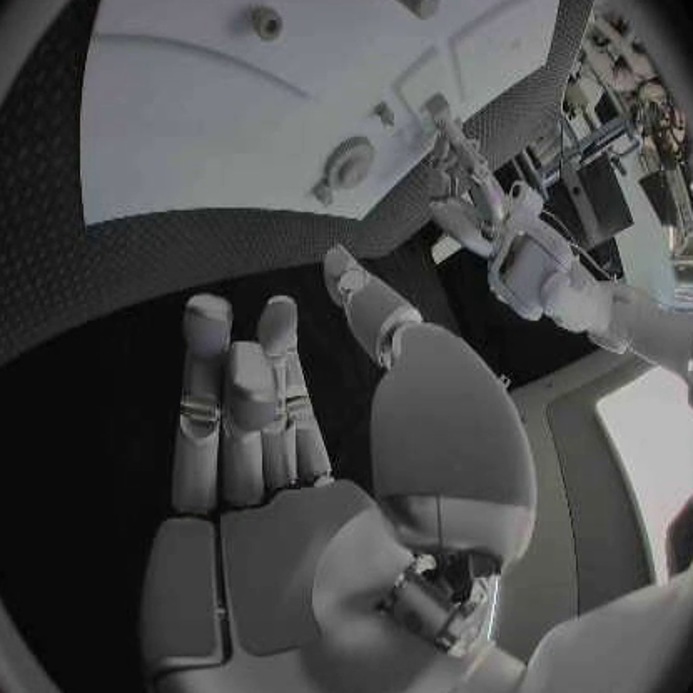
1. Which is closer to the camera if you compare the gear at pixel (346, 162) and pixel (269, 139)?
Pixel (269, 139).
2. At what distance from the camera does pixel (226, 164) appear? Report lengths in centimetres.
13.8 cm.
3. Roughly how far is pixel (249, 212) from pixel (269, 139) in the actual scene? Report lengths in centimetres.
7.9 cm.
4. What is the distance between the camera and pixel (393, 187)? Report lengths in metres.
0.349 m.
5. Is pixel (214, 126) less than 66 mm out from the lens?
Nope.
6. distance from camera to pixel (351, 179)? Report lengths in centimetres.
22.4 cm.
